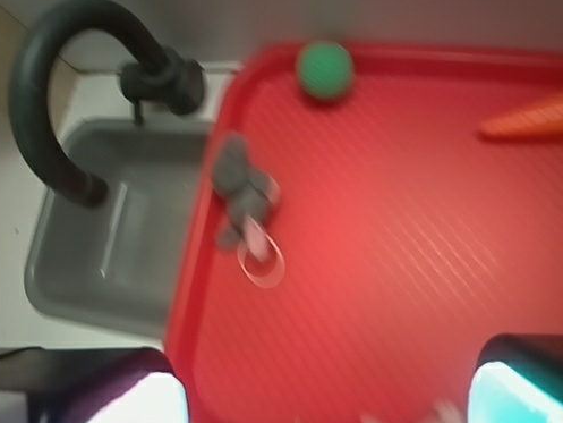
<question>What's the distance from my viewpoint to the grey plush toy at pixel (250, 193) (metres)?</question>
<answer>0.277</answer>
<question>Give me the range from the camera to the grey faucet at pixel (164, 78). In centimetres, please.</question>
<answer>30.6</answer>
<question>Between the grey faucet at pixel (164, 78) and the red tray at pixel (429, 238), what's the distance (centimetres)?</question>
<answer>25.0</answer>
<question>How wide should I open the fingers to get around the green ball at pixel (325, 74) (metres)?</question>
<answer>0.045</answer>
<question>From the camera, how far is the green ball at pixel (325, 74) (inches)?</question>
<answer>11.4</answer>
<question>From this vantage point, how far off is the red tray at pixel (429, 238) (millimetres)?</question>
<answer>270</answer>
